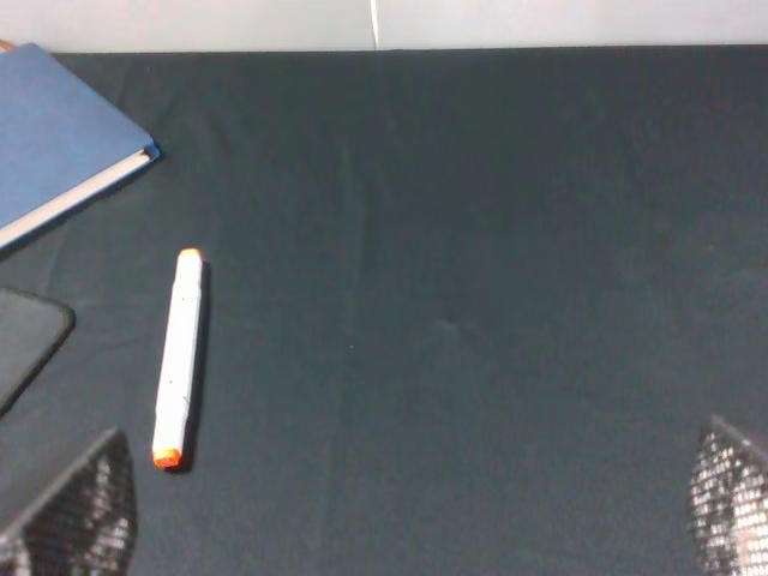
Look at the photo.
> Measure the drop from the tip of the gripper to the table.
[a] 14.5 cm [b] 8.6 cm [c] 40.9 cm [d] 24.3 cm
[d]
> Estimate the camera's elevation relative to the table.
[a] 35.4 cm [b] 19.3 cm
[a]
